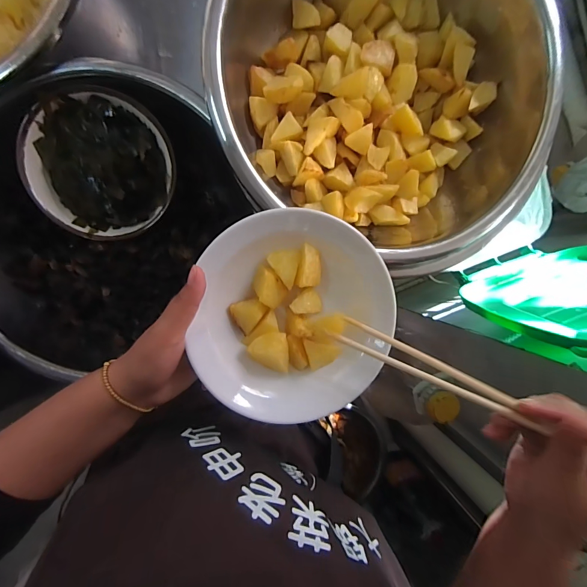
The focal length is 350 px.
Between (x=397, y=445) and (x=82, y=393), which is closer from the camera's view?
(x=82, y=393)

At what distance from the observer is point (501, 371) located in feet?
2.463

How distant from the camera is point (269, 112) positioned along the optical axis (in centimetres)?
43.4

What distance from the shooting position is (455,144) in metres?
0.474

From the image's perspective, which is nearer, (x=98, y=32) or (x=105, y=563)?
(x=105, y=563)

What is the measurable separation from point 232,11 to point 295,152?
0.150 metres

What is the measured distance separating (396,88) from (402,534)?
124.1 cm

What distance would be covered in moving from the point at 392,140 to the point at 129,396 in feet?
1.353

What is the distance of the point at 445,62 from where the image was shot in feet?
1.441

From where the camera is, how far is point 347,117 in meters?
0.417

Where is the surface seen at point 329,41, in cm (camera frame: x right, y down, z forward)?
(4.4, -30.3, 42.1)

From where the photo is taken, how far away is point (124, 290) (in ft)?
1.693

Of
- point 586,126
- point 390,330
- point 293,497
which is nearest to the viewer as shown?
point 293,497

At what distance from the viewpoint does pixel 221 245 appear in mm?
271

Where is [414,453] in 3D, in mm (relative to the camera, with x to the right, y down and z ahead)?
(457, 606, 1324)

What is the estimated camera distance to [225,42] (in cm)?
35.0

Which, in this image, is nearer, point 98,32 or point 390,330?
point 390,330

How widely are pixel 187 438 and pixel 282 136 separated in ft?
1.160

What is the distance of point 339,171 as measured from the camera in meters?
0.447

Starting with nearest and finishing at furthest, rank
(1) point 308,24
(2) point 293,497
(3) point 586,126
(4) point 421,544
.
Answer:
(2) point 293,497 → (1) point 308,24 → (4) point 421,544 → (3) point 586,126

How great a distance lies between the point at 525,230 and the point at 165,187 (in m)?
0.894

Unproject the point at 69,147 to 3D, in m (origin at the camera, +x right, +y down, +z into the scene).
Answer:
(-0.276, -0.180, 0.430)

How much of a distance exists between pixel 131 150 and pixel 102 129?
44 millimetres
